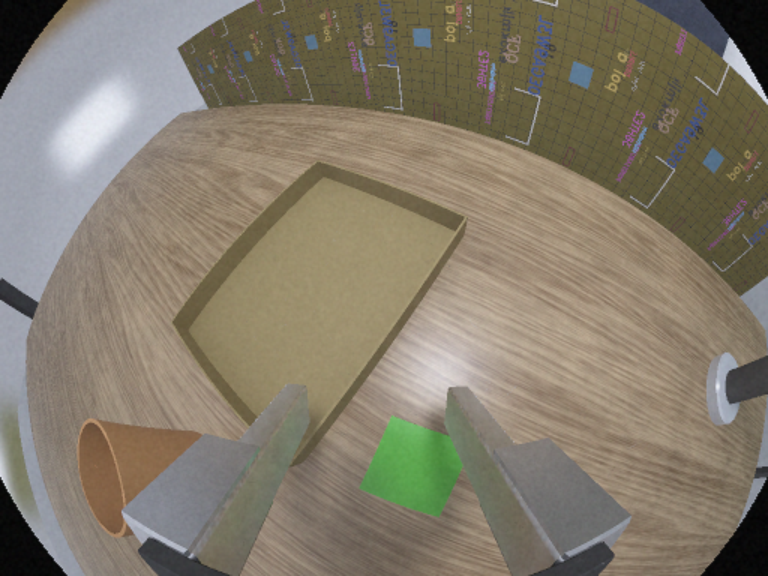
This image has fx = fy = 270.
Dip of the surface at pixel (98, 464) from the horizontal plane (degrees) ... 90
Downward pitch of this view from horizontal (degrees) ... 63
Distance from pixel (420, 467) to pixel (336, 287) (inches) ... 6.4
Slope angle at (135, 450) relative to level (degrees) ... 90
